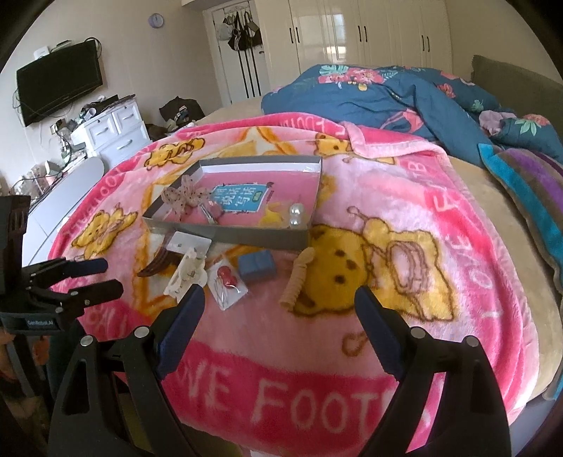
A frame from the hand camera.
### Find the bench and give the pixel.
I don't see the bench anywhere in the frame.

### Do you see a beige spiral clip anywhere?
Yes.

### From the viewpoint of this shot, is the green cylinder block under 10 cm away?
I'd need a view that shows the green cylinder block, and this one doesn't.

